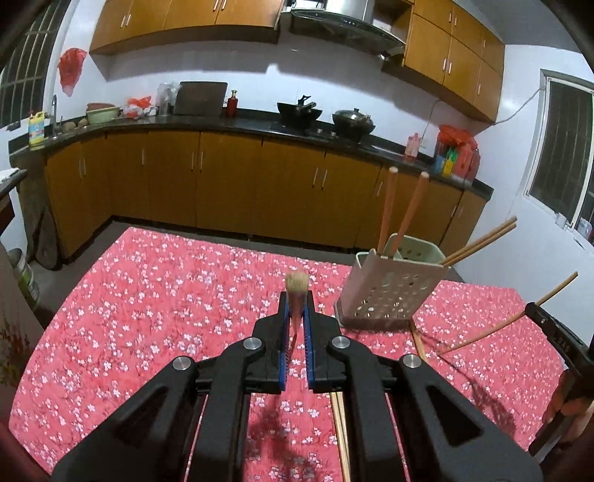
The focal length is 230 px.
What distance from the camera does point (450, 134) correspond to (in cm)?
156.6

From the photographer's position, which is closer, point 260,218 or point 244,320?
point 244,320

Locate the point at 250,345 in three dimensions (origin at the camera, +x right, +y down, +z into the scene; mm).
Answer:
(-16, 38, 75)

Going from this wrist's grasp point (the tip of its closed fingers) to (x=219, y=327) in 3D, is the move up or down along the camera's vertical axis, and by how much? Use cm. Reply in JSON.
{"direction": "down", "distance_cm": 8.2}

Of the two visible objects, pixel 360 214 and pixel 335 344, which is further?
pixel 360 214

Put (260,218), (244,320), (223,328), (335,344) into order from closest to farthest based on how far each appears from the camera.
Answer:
1. (335,344)
2. (223,328)
3. (244,320)
4. (260,218)

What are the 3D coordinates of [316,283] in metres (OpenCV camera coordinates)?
(0.035, 0.075, 0.403)

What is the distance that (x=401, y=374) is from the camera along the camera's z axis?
62 millimetres

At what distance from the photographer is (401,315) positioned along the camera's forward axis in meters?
0.33

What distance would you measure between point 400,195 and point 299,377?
1475 millimetres

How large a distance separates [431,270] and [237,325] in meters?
0.27

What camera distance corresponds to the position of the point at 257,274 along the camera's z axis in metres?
0.39

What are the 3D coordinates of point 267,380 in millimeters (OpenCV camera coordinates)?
(-9, 45, 63)

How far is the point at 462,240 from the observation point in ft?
5.53

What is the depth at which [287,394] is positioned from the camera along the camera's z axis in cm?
22.1

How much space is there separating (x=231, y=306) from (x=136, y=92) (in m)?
2.17

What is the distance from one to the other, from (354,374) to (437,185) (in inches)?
68.67

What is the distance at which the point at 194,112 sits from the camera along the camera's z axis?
146.8 centimetres

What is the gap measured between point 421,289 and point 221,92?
72.25 inches

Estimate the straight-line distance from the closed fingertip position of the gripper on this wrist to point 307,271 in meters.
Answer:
0.29

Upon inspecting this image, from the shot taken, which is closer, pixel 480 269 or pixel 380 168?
pixel 380 168

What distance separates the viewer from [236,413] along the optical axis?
4.7 centimetres

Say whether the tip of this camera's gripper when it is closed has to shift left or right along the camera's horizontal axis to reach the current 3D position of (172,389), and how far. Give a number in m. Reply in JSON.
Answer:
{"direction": "left", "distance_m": 0.038}

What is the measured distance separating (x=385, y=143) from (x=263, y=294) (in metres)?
1.87

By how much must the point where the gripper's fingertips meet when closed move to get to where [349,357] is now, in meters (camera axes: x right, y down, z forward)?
(0.019, 0.005, -0.061)

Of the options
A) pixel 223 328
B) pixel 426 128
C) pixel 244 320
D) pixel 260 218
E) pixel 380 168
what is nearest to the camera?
pixel 223 328

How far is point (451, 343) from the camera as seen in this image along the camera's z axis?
0.32 meters
